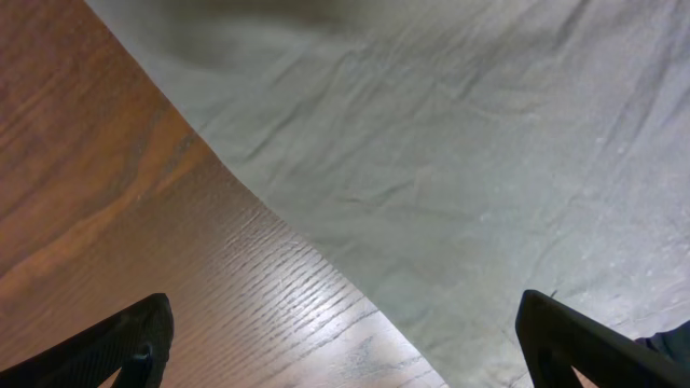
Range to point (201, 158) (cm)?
Approximately 22.5 centimetres.
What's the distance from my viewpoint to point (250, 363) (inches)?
Roughly 10.5 inches.
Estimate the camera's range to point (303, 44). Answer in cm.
It's roughly 18.9 centimetres from the lens.
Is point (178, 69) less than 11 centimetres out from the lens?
no
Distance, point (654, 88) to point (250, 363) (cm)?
Just about 33.0 centimetres.
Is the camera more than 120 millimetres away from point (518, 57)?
yes
